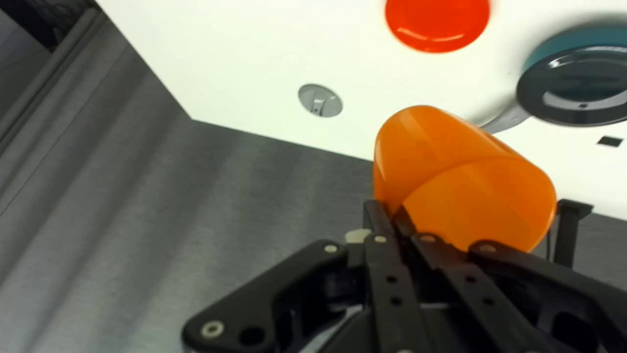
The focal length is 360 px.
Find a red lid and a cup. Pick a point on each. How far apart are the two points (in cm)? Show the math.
Red lid: at (438, 25), depth ≈ 34.8 cm
Cup: at (435, 141), depth ≈ 16.0 cm
Difference across the image ≈ 14.7 cm
Depth difference = 34.8 - 16.0 = 18.8 cm
Distance = √(difference across the image² + depth difference²) = √(14.7² + 18.8²) = 23.9 cm
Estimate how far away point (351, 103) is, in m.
0.538
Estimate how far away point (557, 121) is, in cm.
36.6
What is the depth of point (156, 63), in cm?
64.1
